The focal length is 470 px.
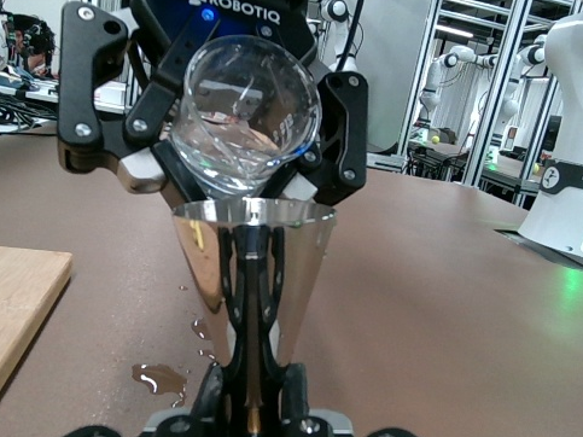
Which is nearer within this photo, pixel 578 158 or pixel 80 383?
pixel 80 383

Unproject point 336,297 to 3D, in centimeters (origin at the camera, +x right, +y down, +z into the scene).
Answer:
(4.1, 7.3, 43.5)

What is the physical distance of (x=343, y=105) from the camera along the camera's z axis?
0.760 ft

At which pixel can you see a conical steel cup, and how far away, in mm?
[254,271], 117 mm

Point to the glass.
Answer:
(250, 111)

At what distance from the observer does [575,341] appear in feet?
1.45

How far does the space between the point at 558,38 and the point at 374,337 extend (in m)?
0.72

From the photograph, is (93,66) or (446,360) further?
(446,360)

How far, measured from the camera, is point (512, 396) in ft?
1.07

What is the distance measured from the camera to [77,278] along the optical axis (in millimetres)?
370

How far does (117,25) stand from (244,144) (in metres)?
0.08

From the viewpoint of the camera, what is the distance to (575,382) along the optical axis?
1.198 ft

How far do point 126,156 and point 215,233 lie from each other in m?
0.09

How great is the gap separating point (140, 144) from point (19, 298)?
0.17 m

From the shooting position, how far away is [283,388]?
0.14 meters

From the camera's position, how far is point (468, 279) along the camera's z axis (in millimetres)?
568

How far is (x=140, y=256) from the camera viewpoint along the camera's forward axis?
1.433 ft

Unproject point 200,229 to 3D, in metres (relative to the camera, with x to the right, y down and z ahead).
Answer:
(-0.022, 0.003, 0.115)

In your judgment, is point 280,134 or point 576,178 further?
point 576,178
